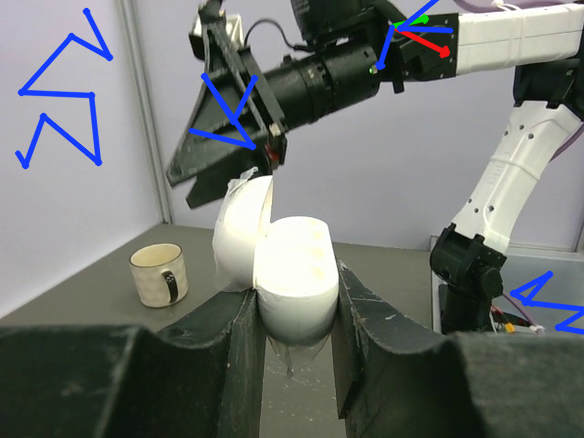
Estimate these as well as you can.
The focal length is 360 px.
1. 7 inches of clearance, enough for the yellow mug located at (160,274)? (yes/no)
Yes
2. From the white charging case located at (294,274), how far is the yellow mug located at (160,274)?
It's about 21.3 inches.
